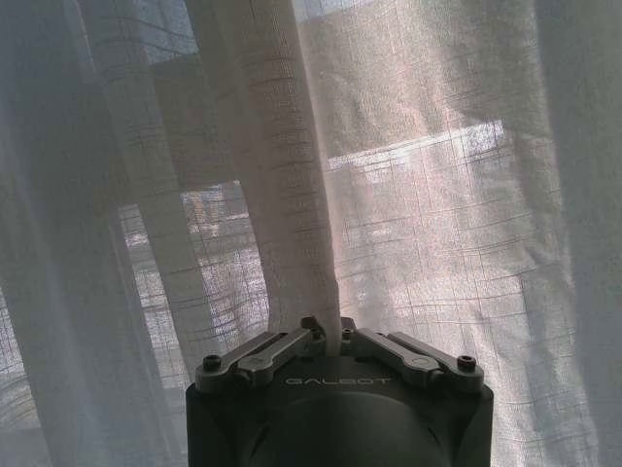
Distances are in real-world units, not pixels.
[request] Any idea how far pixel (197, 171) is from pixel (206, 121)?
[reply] 3 centimetres
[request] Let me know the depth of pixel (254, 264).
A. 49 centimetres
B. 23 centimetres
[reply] B. 23 centimetres
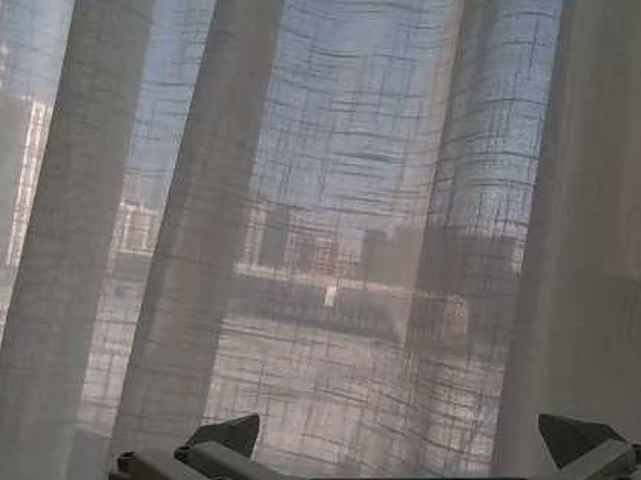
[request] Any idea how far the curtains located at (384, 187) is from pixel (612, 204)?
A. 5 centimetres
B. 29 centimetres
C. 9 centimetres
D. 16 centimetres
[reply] D. 16 centimetres
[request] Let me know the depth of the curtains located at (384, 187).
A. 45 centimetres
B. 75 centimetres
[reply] A. 45 centimetres
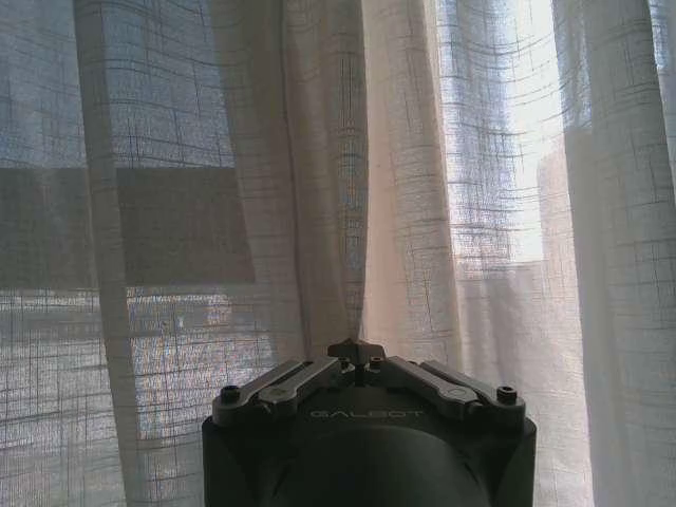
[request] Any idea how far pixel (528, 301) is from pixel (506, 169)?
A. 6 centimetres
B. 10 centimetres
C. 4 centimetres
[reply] B. 10 centimetres
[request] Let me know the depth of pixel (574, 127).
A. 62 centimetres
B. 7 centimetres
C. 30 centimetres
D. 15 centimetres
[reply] C. 30 centimetres
